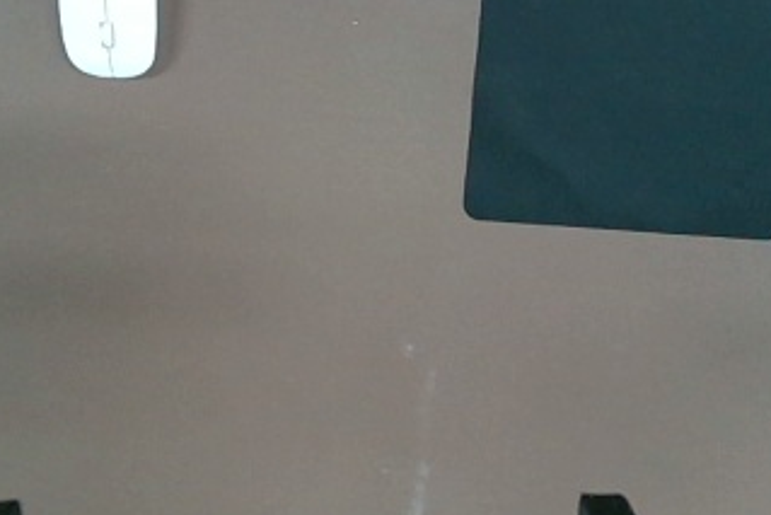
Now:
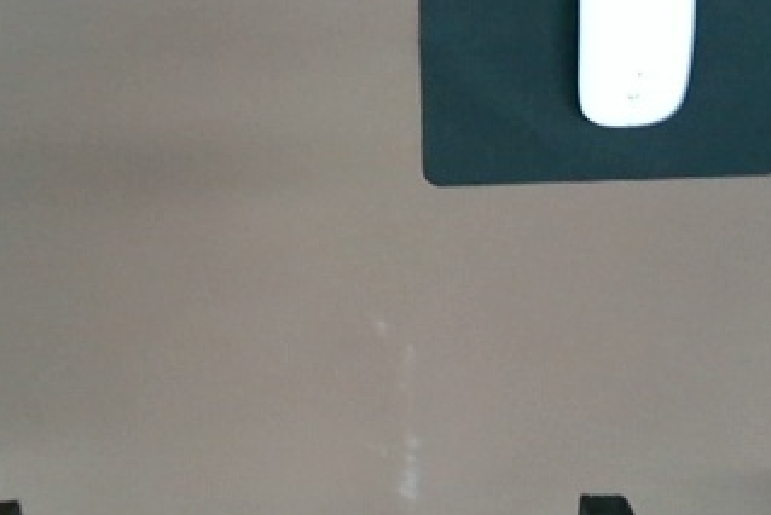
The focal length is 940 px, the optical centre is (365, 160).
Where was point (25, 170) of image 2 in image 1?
[106, 164]
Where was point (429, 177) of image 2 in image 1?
[467, 210]
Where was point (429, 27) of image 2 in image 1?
[483, 74]
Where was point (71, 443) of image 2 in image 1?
[97, 440]
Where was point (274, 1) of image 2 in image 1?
[352, 36]
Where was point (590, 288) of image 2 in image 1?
[604, 332]
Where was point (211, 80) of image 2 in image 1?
[287, 100]
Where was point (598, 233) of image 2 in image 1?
[614, 279]
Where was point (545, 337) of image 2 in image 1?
[558, 376]
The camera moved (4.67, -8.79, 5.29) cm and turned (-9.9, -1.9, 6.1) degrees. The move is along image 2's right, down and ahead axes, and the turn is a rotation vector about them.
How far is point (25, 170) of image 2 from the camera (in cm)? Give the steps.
In image 1: (106, 164)
Lens distortion: small
Corrected for the turn = (106, 164) rotated by (9.9, 1.9, -6.1) degrees = (130, 27)
Disparity in y = 27 - 170 = -143 px
Pixels from centre = 27 - 160 = -133 px
Depth = (focal length · move down - pixels from centre · move ahead) / disparity = (940 · (-8.79) - (-133) · 5.29) / (-143) = (-8262.6 - (-703.57)) / (-143) = -7559.03 / (-143) = 52.9 cm
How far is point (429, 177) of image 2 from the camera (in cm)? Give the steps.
In image 1: (467, 210)
Lens distortion: small
Corrected for the turn = (467, 210) rotated by (9.9, 1.9, -6.1) degrees = (496, 34)
Disparity in y = 34 - 177 = -143 px
Pixels from centre = 34 - 160 = -126 px
Depth = (focal length · move down - pixels from centre · move ahead) / disparity = (940 · (-8.79) - (-126) · 5.29) / (-143) = (-8262.6 - (-666.54)) / (-143) = -7596.06 / (-143) = 53.1 cm
